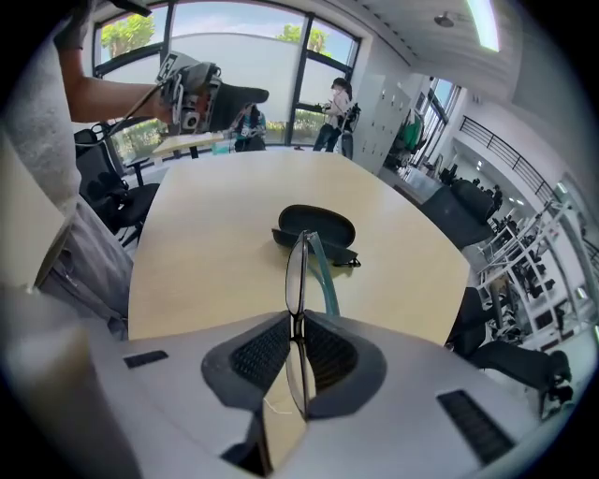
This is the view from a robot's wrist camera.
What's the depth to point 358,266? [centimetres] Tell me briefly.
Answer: I'd estimate 27 cm.
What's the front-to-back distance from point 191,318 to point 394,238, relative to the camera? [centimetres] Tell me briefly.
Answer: Roughly 19 cm farther from the camera.
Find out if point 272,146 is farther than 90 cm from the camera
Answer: yes
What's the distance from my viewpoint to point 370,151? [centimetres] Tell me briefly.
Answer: Its depth is about 202 cm.
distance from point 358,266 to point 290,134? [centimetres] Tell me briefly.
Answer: Close to 247 cm.
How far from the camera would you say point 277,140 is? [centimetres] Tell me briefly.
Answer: Depth: 199 cm.
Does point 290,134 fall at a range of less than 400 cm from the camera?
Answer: yes
